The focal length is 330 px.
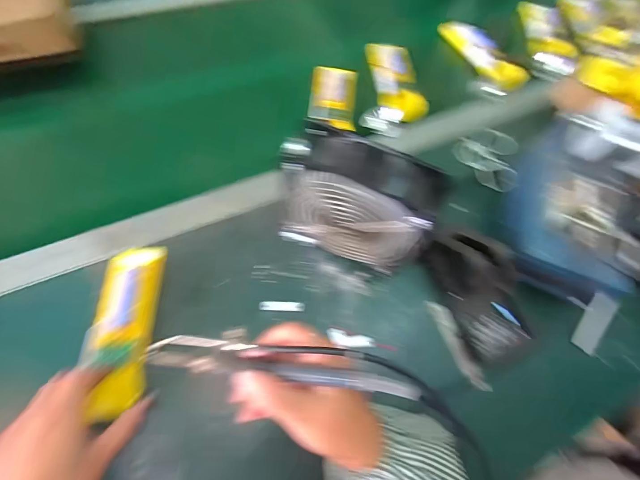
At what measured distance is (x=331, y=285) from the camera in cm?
39.9

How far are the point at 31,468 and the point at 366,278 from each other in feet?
1.068

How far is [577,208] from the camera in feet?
1.232

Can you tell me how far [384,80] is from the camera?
20.88 inches

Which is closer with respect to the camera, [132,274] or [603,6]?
[132,274]

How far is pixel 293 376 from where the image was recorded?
23.7 cm

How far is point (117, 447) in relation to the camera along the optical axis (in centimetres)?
27.4

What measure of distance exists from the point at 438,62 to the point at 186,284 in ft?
2.322

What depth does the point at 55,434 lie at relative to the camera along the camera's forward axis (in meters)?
0.241

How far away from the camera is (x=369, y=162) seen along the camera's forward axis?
0.967 feet

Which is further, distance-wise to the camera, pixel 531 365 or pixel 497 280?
pixel 531 365

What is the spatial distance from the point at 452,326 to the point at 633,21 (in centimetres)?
72.5

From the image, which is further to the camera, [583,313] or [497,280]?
[583,313]

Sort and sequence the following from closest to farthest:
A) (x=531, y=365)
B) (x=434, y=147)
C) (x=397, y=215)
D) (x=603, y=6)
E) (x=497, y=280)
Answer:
(x=397, y=215) → (x=497, y=280) → (x=531, y=365) → (x=434, y=147) → (x=603, y=6)

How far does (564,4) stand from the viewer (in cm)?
69.8

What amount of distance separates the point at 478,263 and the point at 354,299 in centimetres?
14.2

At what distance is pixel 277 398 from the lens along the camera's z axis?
0.235 meters

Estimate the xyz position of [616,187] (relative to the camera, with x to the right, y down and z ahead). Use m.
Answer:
(0.332, -0.059, 0.373)

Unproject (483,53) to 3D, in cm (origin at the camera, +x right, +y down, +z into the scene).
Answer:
(28.0, -31.9, 56.9)

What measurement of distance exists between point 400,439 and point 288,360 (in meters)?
0.106

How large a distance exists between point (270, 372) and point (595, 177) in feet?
1.384

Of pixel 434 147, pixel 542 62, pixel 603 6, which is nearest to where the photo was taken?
pixel 434 147

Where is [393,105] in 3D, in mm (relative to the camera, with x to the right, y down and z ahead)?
(115, -211, 518)
